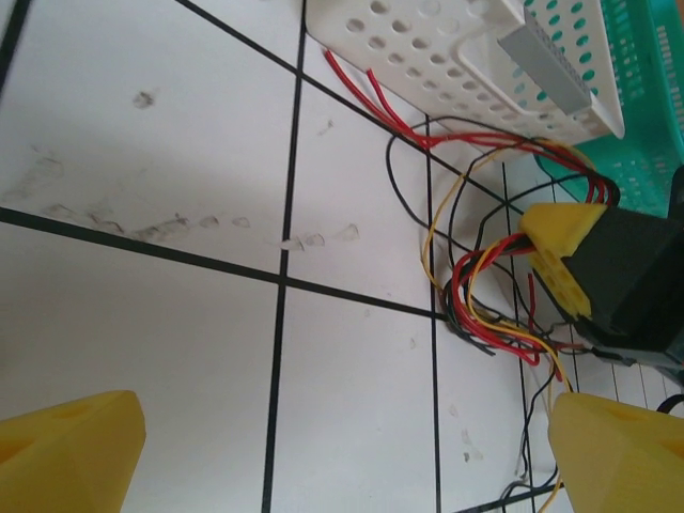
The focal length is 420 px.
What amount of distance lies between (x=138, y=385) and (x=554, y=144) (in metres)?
0.288

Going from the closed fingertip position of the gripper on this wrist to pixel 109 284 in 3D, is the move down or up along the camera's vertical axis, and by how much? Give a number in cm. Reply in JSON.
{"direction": "up", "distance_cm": 2.6}

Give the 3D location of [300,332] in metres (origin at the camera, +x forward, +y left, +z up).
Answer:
(0.169, 0.016, -0.030)

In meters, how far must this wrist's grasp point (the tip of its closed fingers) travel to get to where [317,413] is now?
0.079

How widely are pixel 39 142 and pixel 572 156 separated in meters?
0.303

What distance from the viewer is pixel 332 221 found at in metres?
0.194

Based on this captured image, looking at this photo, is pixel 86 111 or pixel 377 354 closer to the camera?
pixel 86 111

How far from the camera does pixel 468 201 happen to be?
28.3cm

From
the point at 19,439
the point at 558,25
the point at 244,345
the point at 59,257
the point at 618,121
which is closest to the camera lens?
the point at 19,439

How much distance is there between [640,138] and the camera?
30.7 cm

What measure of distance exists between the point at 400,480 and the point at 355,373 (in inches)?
2.14

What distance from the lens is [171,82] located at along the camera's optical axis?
15.2cm

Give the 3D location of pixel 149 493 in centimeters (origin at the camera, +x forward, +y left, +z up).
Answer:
(12.1, 5.5, -6.8)

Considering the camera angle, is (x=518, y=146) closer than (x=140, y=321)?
No

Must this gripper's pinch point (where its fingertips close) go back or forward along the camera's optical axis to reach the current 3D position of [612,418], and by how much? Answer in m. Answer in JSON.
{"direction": "back", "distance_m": 0.018}

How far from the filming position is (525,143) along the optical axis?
28.8 cm

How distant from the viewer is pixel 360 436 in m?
0.179

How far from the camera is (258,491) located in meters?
0.144

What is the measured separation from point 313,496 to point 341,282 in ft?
0.281

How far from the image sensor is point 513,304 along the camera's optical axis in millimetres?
298

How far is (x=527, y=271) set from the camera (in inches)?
12.74

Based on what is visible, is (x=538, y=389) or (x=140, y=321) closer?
(x=140, y=321)

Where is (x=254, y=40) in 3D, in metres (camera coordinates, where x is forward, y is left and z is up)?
(0.183, 0.037, 0.095)

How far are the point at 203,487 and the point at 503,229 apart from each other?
0.260 metres

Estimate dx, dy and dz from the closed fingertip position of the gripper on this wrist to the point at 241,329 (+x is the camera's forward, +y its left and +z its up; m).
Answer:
(0.058, 0.037, 0.009)

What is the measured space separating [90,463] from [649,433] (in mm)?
99

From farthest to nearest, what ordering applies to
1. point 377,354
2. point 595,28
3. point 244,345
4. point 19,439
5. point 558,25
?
point 558,25
point 595,28
point 377,354
point 244,345
point 19,439
